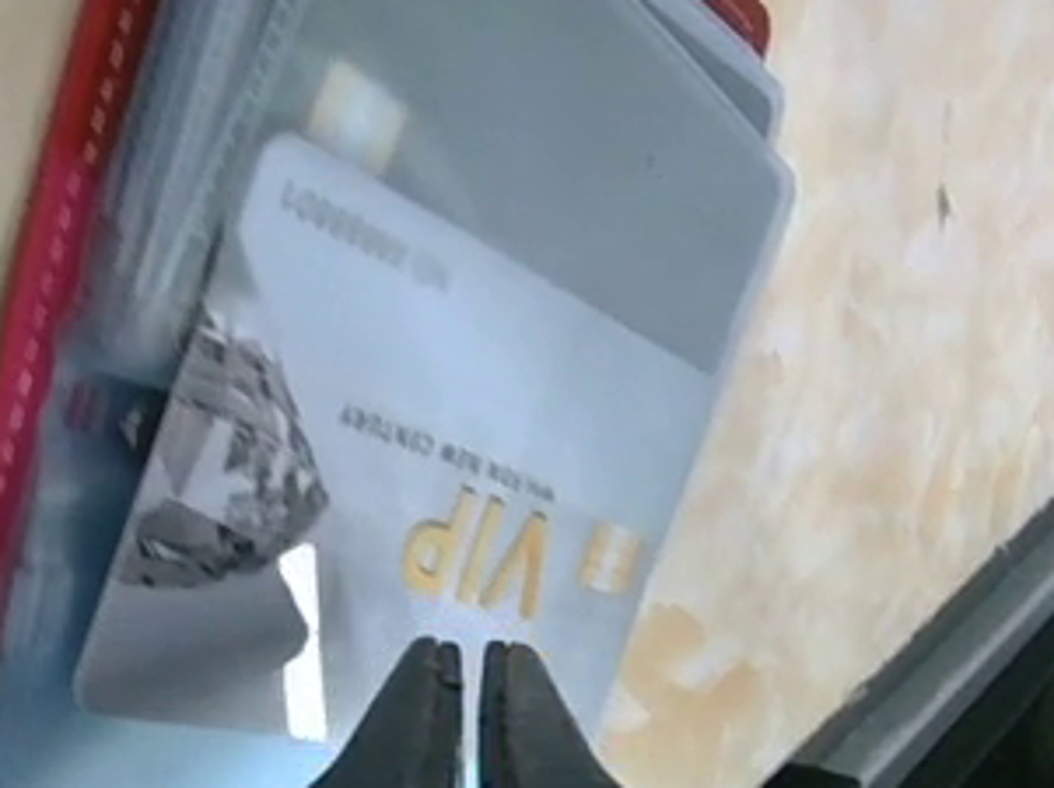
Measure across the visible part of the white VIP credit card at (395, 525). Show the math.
Physical span ≈ 5.4 cm
Edges: (319, 741), (494, 250)
Span in the image = √((494 - 319)² + (741 - 250)²) = 521 px
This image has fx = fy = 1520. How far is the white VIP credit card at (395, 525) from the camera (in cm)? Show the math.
Distance = focal length × physical span / span in the image = 1520 × 5.4 / 521 = 15.8 cm
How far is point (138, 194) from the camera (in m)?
0.13
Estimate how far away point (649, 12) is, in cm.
17.0
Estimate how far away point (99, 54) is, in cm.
13.3
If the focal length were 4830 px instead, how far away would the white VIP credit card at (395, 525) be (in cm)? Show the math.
Distance = focal length × physical span / span in the image = 4830 × 5.4 / 521 = 50.1 cm
